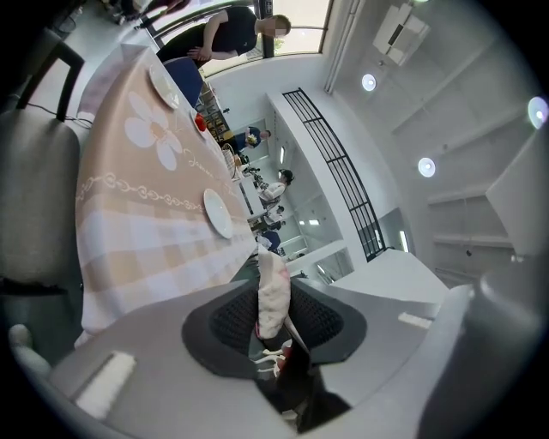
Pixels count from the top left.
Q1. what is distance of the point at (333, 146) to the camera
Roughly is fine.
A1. 3.35 metres.

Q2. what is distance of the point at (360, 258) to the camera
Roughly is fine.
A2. 3.07 metres.

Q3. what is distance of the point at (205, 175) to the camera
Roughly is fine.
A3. 0.37 metres.

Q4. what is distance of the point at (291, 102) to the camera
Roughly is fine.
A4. 3.34 metres.

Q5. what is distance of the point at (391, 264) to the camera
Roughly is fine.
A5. 2.45 metres.

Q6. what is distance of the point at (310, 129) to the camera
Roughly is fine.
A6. 3.37 metres.

